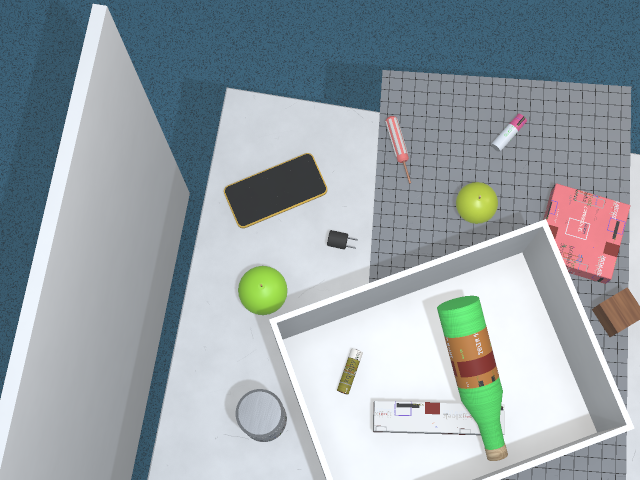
Input: Let me know whether the battery at x=349, y=371 is farther from the camera than 3 feet.
Output: yes
Input: Is the point at x=477, y=55 further away from the camera than the box at x=426, y=418?
Output: yes
Input: Using depth, how far is the cube at x=618, y=312 from the point at x=535, y=75?
Output: The cube at x=618, y=312 and the point at x=535, y=75 sit about 3.5 feet from each other.
